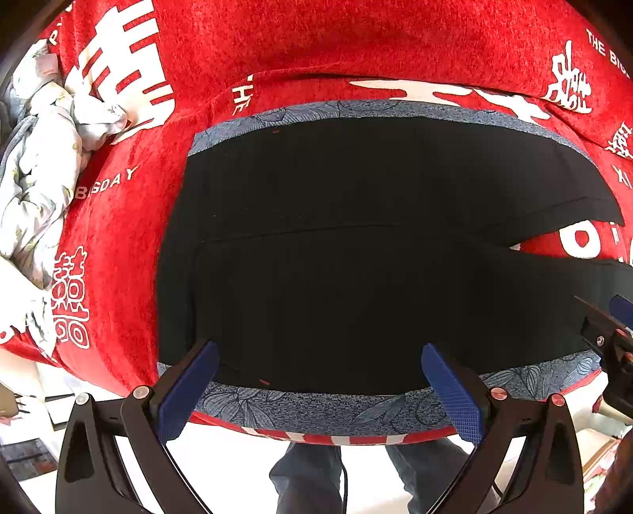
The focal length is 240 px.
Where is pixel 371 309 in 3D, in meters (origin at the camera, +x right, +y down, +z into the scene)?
(0.039, 0.030, 0.170)

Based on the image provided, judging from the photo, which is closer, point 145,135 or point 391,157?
point 391,157

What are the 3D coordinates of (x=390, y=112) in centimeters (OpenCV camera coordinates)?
(7.9, -16.8, 21.5)

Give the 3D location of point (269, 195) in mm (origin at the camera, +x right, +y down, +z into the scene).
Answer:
(-41, -64, 206)

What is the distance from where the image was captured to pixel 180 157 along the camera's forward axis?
282mm

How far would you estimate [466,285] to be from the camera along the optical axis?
163 millimetres

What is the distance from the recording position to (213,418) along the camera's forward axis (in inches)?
7.58

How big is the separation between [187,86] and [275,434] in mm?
518

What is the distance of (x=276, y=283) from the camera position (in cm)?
18.4

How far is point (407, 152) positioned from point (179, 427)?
252 mm

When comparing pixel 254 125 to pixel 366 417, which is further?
pixel 254 125

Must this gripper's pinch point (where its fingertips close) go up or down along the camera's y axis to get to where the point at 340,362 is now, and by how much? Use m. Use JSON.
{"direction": "down", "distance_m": 0.034}

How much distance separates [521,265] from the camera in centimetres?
15.8

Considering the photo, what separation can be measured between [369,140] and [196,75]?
31.8cm

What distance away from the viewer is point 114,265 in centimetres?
24.4

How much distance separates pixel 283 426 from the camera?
0.176 metres

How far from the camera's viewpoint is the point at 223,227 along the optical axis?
20.6cm

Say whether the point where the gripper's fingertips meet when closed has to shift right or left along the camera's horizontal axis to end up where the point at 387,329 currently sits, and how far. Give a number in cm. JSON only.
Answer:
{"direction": "right", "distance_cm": 5.1}

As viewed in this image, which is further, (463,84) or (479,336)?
(463,84)

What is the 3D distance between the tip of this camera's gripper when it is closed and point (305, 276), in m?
0.059

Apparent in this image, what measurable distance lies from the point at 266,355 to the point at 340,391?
0.063 m

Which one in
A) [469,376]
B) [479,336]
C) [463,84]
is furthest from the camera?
[463,84]

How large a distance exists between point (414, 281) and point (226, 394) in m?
0.182

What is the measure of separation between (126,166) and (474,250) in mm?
477

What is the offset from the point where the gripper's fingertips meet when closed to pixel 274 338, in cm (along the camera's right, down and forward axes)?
(-3.1, 1.9, 4.6)

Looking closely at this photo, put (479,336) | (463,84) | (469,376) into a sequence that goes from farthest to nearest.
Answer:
1. (463,84)
2. (479,336)
3. (469,376)

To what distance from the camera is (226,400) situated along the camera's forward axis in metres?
0.182
